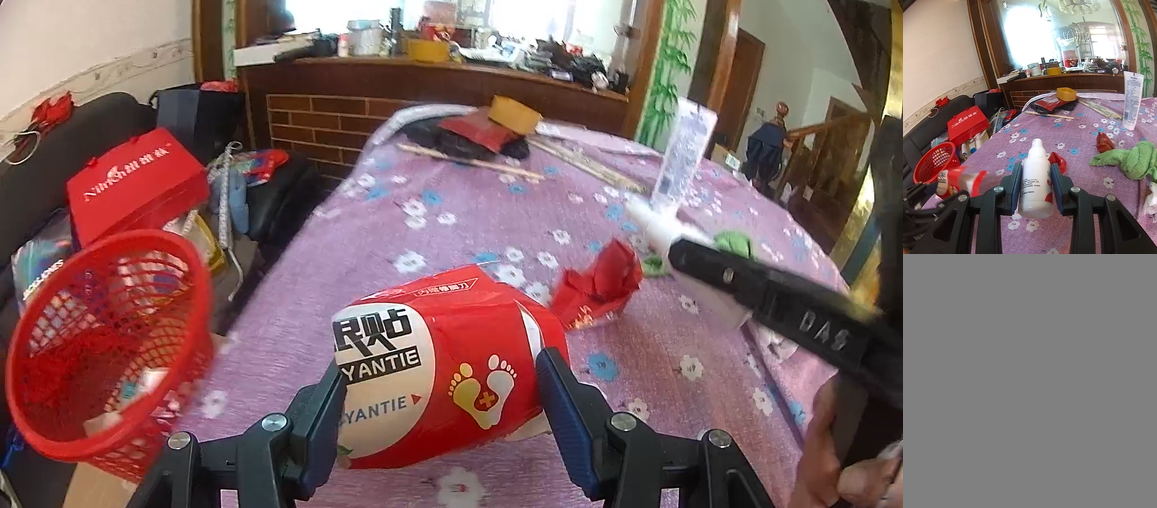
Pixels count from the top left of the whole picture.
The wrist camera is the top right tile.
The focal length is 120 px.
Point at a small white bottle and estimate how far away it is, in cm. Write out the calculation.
Pixel: (1036, 184)
Edges: (1021, 178), (1051, 178)
Apparent size = 1051 - 1021 = 30 px
Actual size ~ 2.4 cm
Depth = focal length * actual size / apparent size = 120 * 2.4 / 30 = 9.6 cm
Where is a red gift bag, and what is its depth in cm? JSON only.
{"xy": [967, 124], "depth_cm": 83.4}
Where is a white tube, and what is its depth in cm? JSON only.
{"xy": [1131, 98], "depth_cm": 22.7}
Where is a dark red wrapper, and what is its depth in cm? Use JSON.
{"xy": [1105, 144], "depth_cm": 19.4}
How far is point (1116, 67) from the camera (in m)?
0.535
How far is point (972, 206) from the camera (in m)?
0.058
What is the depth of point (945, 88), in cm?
106.4
